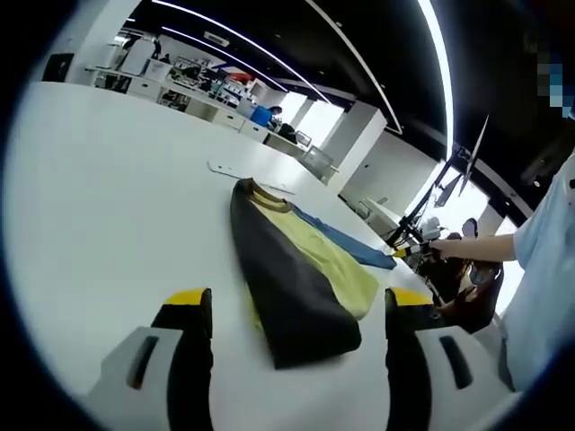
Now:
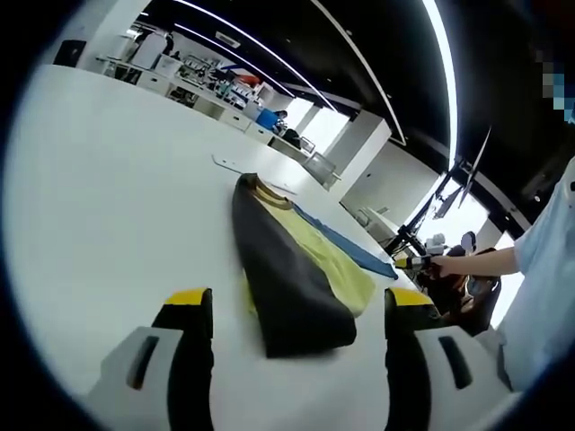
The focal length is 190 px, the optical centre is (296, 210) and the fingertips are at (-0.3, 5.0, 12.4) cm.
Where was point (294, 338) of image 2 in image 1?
[299, 348]
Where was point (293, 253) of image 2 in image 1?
[294, 260]
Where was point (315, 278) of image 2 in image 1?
[318, 284]
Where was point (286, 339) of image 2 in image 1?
[289, 347]
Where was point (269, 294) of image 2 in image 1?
[272, 304]
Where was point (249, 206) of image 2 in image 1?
[247, 213]
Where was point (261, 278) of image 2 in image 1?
[264, 288]
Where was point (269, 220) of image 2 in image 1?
[268, 227]
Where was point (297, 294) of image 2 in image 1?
[301, 302]
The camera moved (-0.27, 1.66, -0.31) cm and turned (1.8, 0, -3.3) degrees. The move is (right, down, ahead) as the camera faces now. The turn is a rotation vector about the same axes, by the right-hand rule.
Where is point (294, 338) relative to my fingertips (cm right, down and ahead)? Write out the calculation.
In image 1: (299, 348)
Lens distortion: too large to triangulate
Depth by eye ≈ 14.6 cm
Right of the camera ≈ -0.2 cm
Down from the camera ≈ 11.9 cm
Offset = (right, down, depth) − fingertips = (-0.2, 11.9, 14.6) − (-0.3, 5.0, 12.4) = (0.1, 6.9, 2.2) cm
Between the fingers? no
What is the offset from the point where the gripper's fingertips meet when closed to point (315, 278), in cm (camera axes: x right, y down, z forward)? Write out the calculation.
In image 1: (318, 284)
Lens distortion: too large to triangulate
Depth by eye ≈ 22.2 cm
Right of the camera ≈ 2.3 cm
Down from the camera ≈ 8.4 cm
Offset = (right, down, depth) − fingertips = (2.3, 8.4, 22.2) − (-0.3, 5.0, 12.4) = (2.6, 3.4, 9.8) cm
Between the fingers? no
